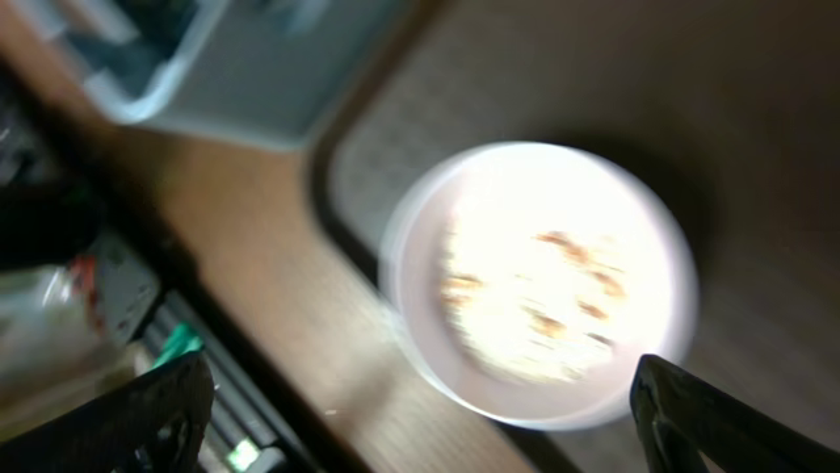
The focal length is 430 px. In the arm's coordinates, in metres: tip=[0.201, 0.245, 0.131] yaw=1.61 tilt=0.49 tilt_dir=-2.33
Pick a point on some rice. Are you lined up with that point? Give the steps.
Rice: pixel (526, 296)
Going straight down, the gripper lands at: (503, 285)
Gap right in the picture ≈ 0.012 m
Gap up in the picture ≈ -0.004 m
Picture right, in the arm's axes = (cos(yaw), sin(yaw)) = (cos(1.61), sin(1.61)) = (-0.039, 0.999)
Picture up, in the arm's axes = (-sin(yaw), cos(yaw)) = (-0.999, -0.039)
Move = gap right × picture right + gap up × picture up = 0.012 × (-0.039, 0.999) + (-0.004) × (-0.999, -0.039) = (0.004, 0.012) m
Target = tip + move = (0.201, 0.245) + (0.004, 0.012) = (0.205, 0.257) m
Distance to move = √(0.004² + 0.012²) = 0.013 m
Lined up (within 0.02 m)? 0.013 < 0.02, so yes
